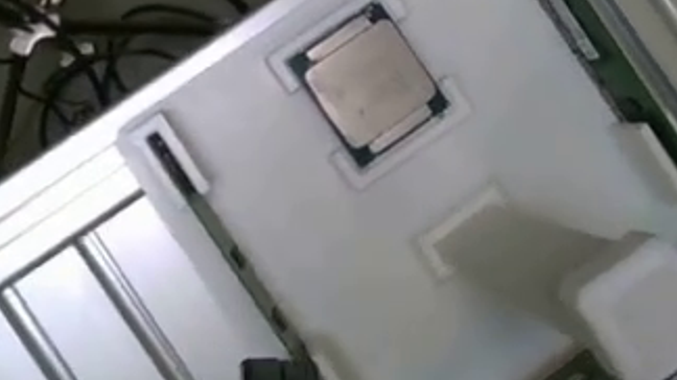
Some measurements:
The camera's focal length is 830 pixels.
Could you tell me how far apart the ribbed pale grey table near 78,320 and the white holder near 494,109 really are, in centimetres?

about 19.2 cm

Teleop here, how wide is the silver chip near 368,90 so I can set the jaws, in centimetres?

about 4.2 cm

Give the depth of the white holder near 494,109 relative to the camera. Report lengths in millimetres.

about 338 mm

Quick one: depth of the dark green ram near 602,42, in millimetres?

about 322 mm

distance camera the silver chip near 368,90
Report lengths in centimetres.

about 32.5 cm

